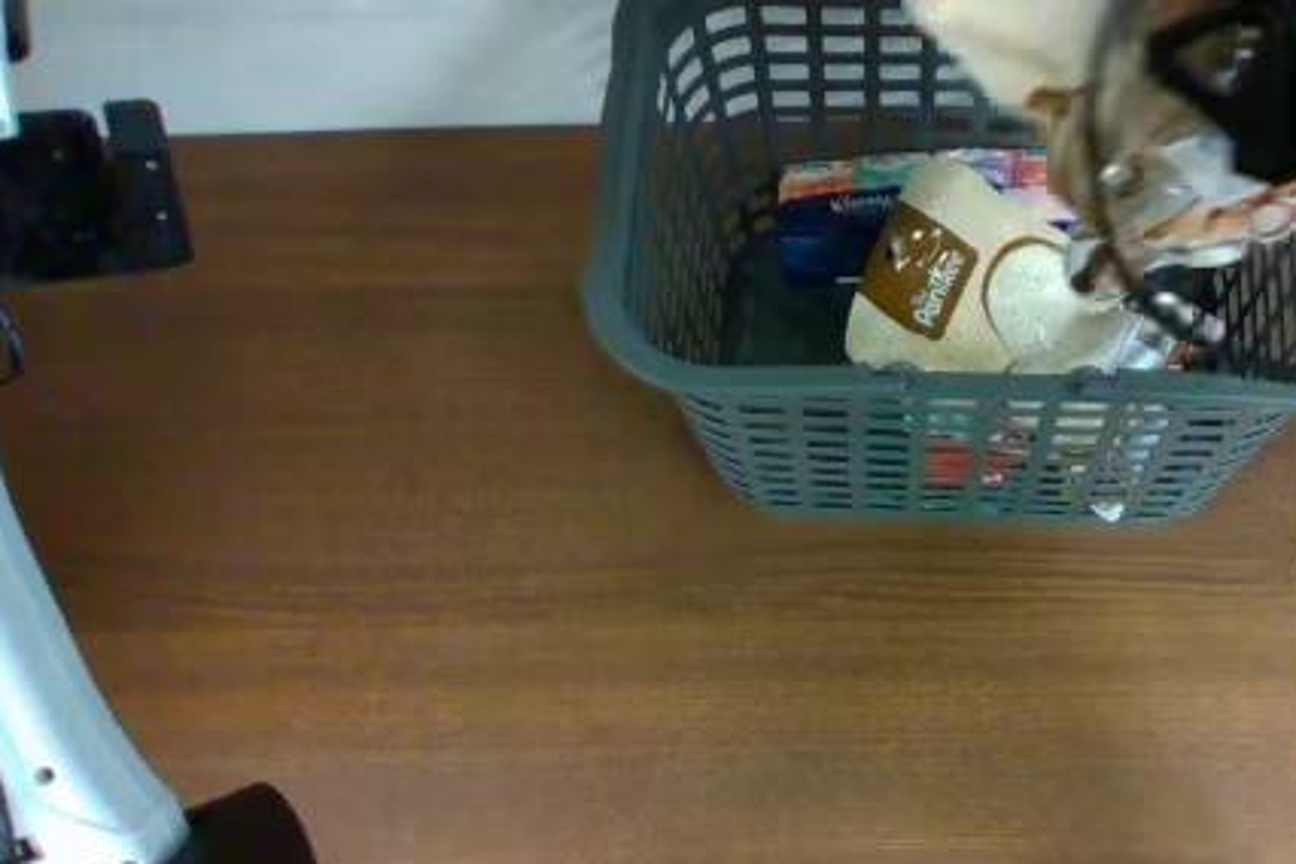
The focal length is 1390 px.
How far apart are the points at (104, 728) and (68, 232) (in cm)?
23.1
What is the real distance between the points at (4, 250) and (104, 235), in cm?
4.8
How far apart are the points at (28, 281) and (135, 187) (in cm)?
5.7
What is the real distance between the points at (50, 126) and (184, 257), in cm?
6.8
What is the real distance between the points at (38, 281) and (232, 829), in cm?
25.5
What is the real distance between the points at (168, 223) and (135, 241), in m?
0.016
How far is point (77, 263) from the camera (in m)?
0.565
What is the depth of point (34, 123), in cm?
54.7
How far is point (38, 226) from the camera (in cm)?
54.7
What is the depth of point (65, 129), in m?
0.550
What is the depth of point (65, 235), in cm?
56.1
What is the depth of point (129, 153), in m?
0.580
